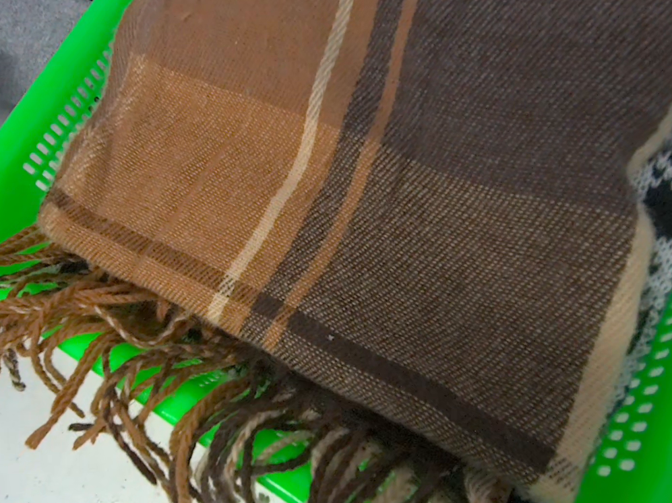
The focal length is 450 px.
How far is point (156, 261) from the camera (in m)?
0.220
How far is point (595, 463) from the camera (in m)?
0.178
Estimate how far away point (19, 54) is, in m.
0.397
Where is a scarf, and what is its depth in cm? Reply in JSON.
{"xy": [342, 216], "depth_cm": 20.6}
